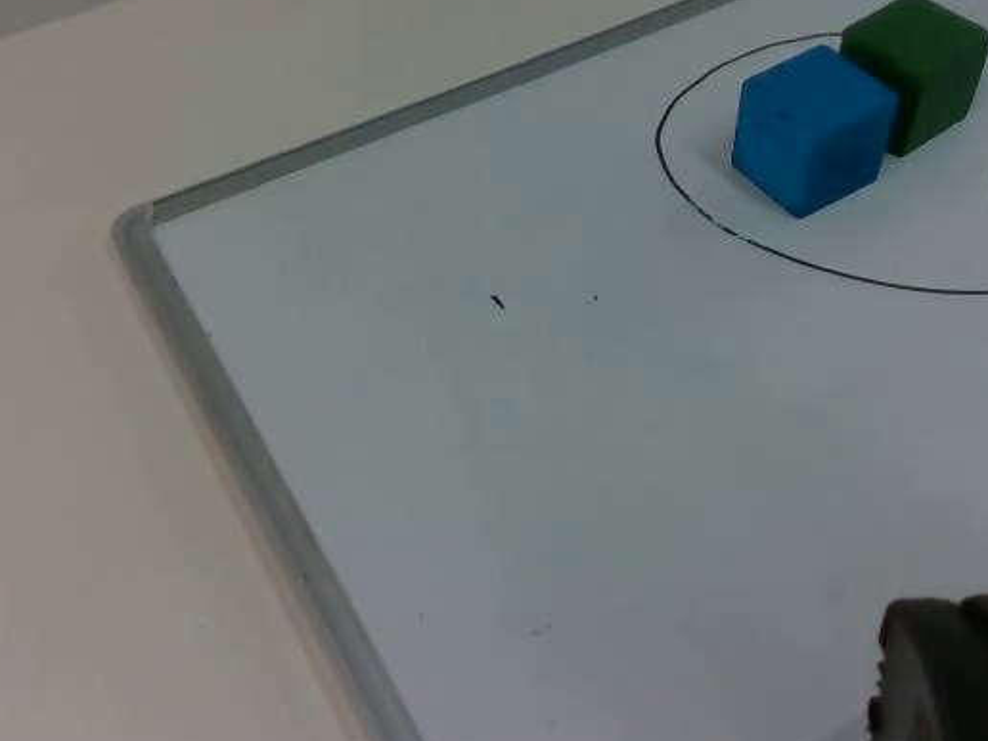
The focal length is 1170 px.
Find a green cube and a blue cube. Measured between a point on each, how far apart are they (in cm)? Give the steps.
Green cube: pixel (914, 44), depth ≈ 54.9 cm
Blue cube: pixel (816, 117), depth ≈ 51.8 cm
Gap in the image plane ≈ 6.6 cm
Depth gap = 54.9 − 51.8 = 3.1 cm
Total distance = √(gap in the image plane² + depth gap²) = √(6.6² + 3.1²) = 7.3 cm
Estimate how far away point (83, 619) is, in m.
0.434
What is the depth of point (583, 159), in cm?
58.9
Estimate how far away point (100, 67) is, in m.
0.666
